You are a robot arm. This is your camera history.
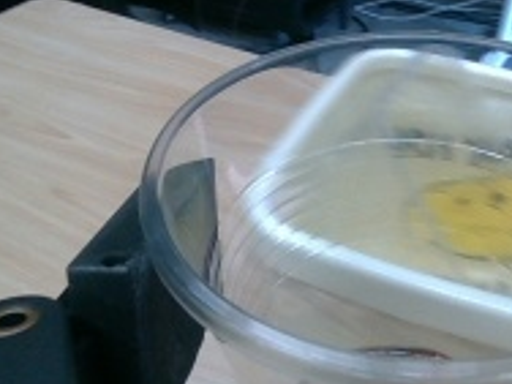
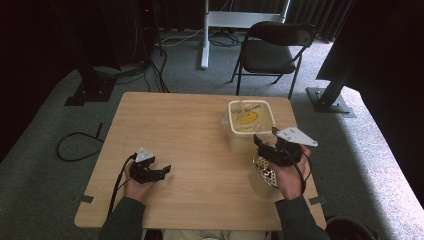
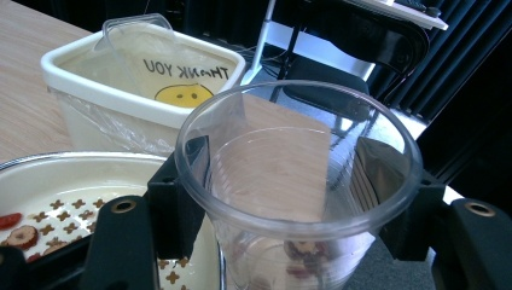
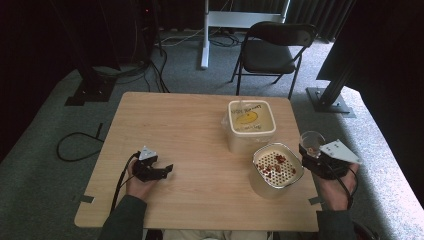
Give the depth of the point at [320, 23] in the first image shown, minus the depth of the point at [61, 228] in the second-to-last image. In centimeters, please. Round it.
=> 170
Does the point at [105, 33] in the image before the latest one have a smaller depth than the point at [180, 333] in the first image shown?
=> No
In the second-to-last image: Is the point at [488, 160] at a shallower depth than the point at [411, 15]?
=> Yes
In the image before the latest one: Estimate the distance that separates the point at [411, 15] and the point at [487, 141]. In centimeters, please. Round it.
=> 65
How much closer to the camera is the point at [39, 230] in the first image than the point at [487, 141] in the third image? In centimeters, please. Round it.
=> 60
